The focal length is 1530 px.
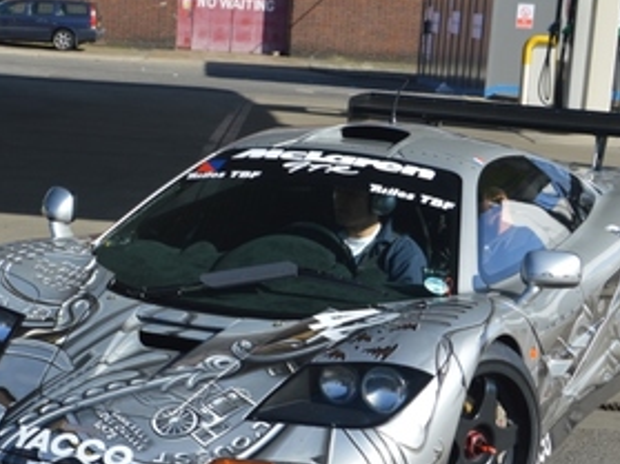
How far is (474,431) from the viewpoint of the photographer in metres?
4.99

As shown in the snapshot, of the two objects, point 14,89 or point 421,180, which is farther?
point 14,89

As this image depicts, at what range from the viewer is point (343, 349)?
4.73 metres

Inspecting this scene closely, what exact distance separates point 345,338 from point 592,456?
184 centimetres

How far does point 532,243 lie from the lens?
239 inches

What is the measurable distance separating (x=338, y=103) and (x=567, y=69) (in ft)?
17.4

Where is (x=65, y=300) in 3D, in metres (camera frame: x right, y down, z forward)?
(-0.84, 0.24, 5.21)

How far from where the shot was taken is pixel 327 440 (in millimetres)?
4399

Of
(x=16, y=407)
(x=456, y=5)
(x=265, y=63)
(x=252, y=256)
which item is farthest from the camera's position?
(x=265, y=63)

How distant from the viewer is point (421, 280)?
5.47m

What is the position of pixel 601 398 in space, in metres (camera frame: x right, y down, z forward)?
(1.18, 0.68, 6.38)

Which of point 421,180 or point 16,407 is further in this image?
point 421,180

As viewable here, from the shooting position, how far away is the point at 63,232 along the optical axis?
6.14 metres

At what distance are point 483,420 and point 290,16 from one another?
43234 millimetres

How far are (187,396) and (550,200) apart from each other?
8.11 ft

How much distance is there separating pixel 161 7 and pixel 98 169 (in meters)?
33.9

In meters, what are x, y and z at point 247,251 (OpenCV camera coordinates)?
(-0.23, 0.07, 5.65)

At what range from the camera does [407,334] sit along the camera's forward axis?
485 cm

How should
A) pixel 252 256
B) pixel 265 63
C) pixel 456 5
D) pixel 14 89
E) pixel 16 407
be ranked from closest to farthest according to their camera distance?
pixel 16 407 → pixel 252 256 → pixel 14 89 → pixel 456 5 → pixel 265 63

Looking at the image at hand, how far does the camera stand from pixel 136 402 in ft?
14.8

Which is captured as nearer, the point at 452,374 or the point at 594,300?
the point at 452,374

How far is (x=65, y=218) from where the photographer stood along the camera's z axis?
20.0 feet

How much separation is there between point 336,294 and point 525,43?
22.2 meters
